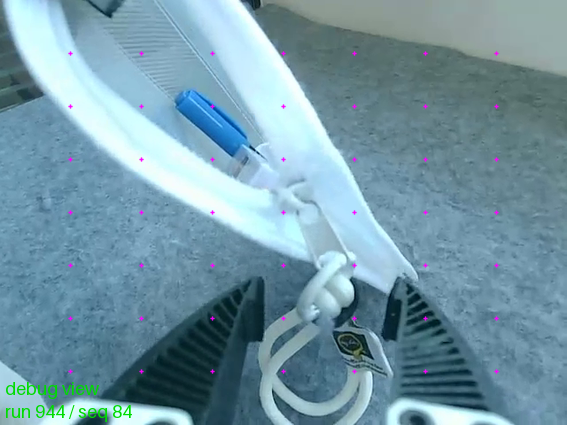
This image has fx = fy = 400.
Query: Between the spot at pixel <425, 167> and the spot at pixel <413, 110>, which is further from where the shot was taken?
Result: the spot at pixel <413, 110>
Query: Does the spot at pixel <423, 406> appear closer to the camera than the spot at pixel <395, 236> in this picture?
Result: yes
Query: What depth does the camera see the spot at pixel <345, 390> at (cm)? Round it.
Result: 19cm
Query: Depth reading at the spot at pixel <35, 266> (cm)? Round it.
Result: 29cm
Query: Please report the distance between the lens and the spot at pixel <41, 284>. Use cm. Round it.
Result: 28cm
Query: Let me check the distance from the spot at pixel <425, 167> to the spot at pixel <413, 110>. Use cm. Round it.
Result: 10cm
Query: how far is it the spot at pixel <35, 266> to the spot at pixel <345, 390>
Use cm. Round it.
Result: 24cm
